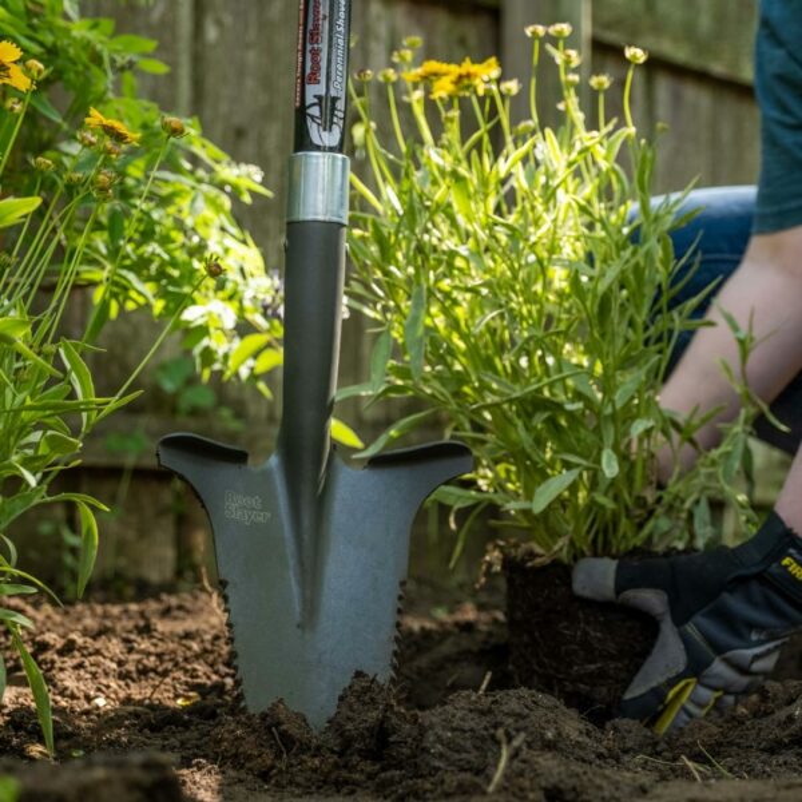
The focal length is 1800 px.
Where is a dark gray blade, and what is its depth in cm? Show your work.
Location: (334, 575)
Edge pixels: (262, 709), (348, 468)
Size in pixels = √((348 - 262)² + (709 - 468)²) = 256 px
Actual size ≈ 15.9 cm
Distance = focal length × actual size / size in pixels = 1800 × 15.9 / 256 = 111.8 cm
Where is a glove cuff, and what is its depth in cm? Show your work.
Location: (763, 546)
Edge pixels: (733, 575), (787, 525)
Size in pixels = √((787 - 733)² + (575 - 525)²) = 74 px
Actual size ≈ 4.8 cm
Distance = focal length × actual size / size in pixels = 1800 × 4.8 / 74 = 116.8 cm
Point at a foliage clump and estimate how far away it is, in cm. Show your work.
Location: (531, 302)
Edge pixels: (407, 46), (623, 551)
Size in pixels = √((623 - 407)² + (551 - 46)²) = 549 px
Actual size ≈ 37.7 cm
Distance = focal length × actual size / size in pixels = 1800 × 37.7 / 549 = 123.6 cm
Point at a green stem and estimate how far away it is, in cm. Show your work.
Location: (122, 250)
Edge pixels: (87, 338), (167, 138)
Size in pixels = √((167 - 87)² + (338 - 138)²) = 215 px
Actual size ≈ 12.7 cm
Distance = focal length × actual size / size in pixels = 1800 × 12.7 / 215 = 106.3 cm
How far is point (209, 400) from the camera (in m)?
1.582
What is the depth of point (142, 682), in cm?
121.8
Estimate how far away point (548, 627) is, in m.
1.243
